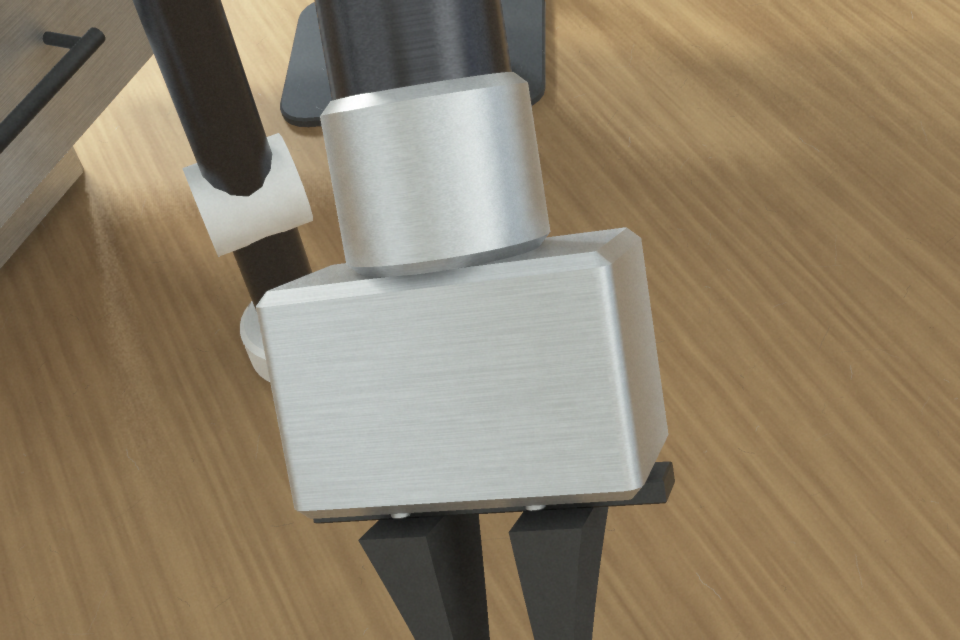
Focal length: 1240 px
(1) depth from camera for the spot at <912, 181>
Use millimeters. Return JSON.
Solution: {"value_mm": 892}
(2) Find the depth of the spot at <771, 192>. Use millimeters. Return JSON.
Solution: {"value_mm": 902}
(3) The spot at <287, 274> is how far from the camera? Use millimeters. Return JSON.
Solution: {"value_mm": 780}
